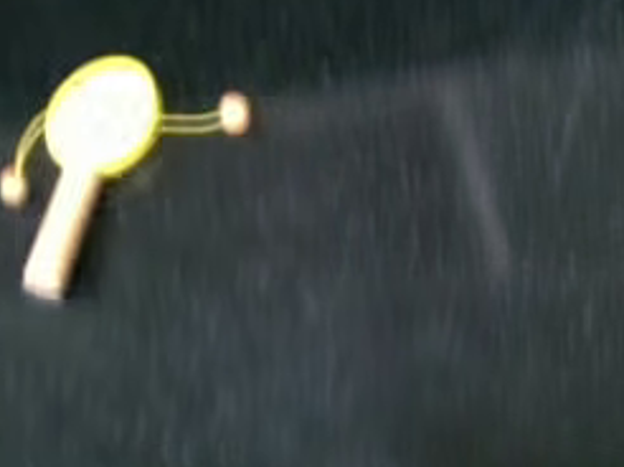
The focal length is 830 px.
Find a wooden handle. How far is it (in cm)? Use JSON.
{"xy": [57, 244], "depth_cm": 31.8}
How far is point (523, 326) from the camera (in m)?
0.271
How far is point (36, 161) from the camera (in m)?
0.358
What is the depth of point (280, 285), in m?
0.303
